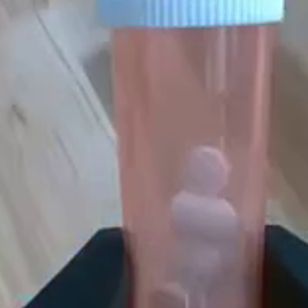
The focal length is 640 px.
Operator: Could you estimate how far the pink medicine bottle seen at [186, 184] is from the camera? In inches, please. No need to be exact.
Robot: Around 4 in
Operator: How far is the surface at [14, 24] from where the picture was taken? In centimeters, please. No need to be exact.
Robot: Around 32 cm
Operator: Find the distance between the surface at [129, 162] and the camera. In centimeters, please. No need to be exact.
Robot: Around 10 cm
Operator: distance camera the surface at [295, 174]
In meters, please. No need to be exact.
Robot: Around 0.26 m
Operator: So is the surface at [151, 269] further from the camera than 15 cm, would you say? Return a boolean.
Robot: False
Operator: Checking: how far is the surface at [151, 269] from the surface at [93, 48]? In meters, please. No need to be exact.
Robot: Around 0.22 m
